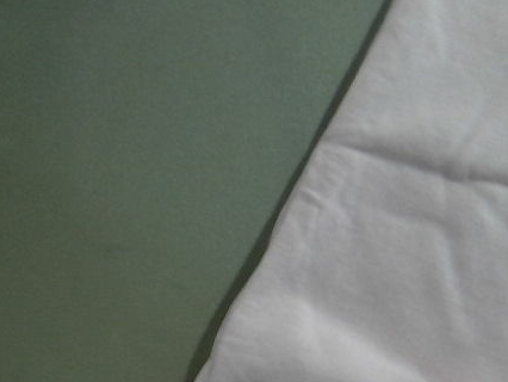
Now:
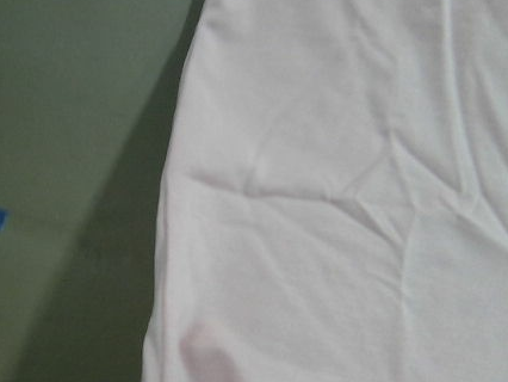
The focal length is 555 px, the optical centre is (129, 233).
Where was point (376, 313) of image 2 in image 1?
out of view
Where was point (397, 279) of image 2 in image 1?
out of view
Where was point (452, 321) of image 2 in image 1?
out of view
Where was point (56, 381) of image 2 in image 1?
out of view
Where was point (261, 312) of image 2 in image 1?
out of view
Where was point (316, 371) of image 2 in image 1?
out of view
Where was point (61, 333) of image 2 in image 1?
out of view
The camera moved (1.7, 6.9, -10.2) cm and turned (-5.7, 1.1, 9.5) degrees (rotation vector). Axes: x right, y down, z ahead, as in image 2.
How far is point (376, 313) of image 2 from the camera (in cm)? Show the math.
Same point in image 1: out of view, so can't triangulate
Depth: about 26.5 cm
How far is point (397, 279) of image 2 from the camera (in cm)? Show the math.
Same point in image 1: out of view, so can't triangulate
Depth: about 26.7 cm
